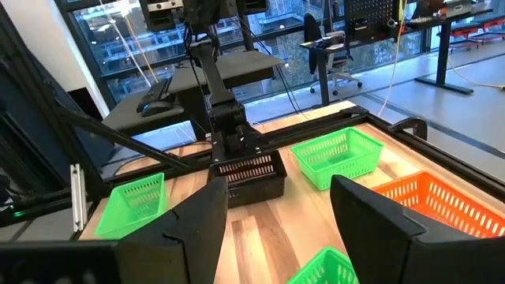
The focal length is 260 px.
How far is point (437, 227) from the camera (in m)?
0.063
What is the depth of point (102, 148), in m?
2.923
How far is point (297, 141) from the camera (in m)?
0.691
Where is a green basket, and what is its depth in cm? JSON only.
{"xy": [335, 155], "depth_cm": 59.3}
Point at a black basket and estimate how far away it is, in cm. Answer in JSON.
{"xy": [248, 173], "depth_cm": 57.3}
